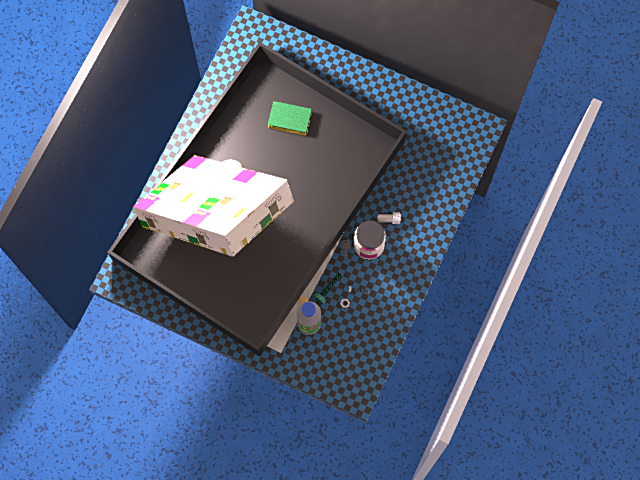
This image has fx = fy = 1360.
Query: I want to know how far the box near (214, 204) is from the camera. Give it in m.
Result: 2.88 m
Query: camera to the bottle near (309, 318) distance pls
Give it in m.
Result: 2.91 m
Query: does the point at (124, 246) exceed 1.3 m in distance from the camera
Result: Yes
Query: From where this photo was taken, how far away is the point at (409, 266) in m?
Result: 3.06 m
